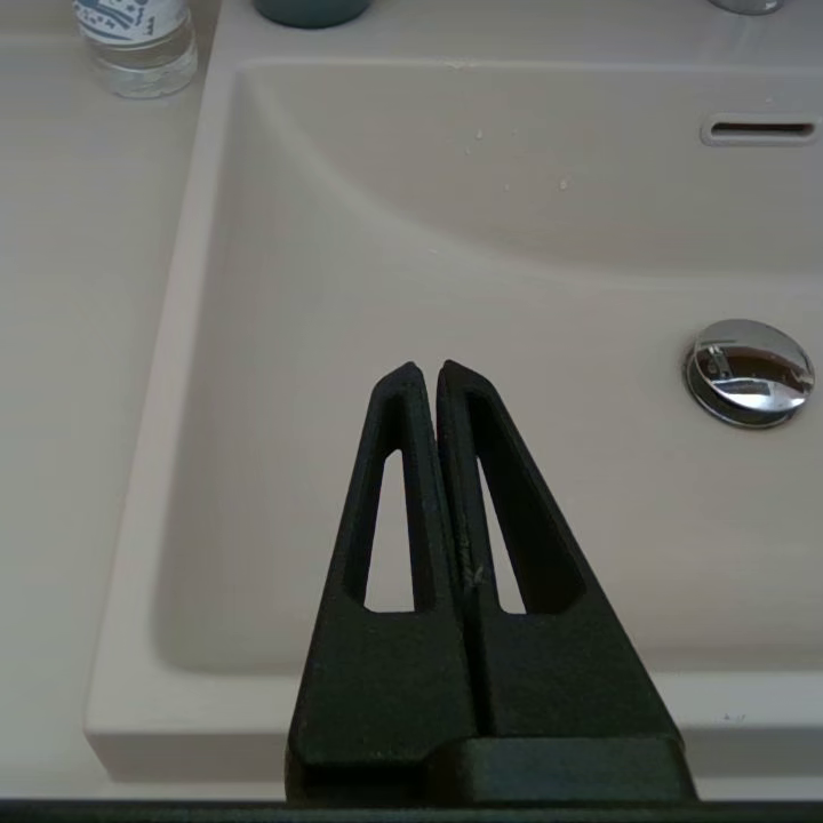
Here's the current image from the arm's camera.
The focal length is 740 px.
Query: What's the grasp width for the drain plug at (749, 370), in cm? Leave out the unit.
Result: 6.9
